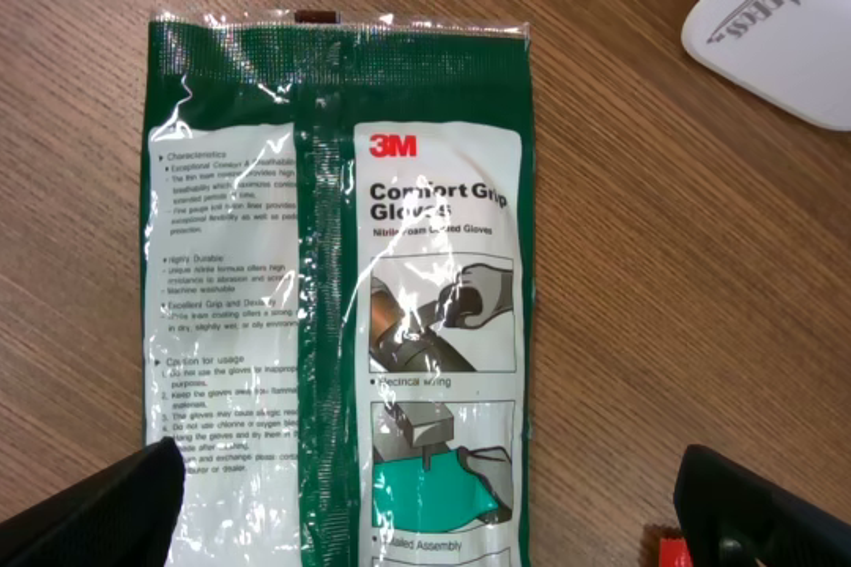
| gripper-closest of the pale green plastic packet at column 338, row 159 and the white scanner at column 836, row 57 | The pale green plastic packet. |
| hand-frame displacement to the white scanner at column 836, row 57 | 13.9 cm to the right, then 6.9 cm up, then 11.9 cm forward. |
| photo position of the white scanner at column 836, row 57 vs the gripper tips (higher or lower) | Higher. |
